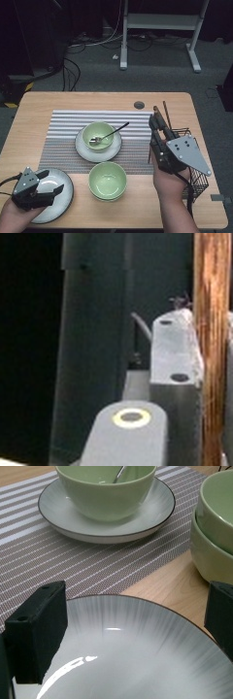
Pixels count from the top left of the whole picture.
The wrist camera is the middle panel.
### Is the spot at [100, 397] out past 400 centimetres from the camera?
No

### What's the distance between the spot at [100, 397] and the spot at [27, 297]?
Looks like 46 centimetres.

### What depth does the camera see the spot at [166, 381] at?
Its depth is about 8 centimetres.

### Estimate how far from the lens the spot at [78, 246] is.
The depth is 162 centimetres.

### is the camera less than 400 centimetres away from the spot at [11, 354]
Yes

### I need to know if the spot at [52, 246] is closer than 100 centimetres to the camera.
No

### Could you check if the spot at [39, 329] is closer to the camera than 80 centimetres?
No

